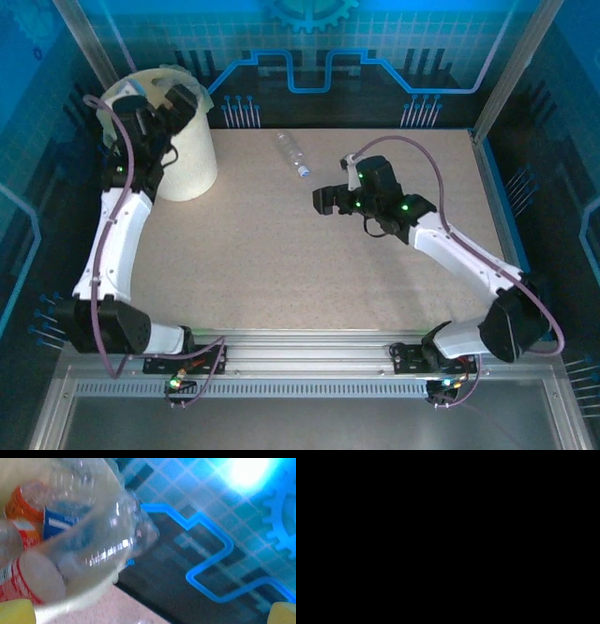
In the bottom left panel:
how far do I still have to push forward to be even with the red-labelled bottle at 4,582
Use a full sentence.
Moving straight along its axis, the tool tip reaches the level of the red-labelled bottle at 4,582 after 8.6 cm.
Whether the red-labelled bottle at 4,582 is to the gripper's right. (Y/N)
N
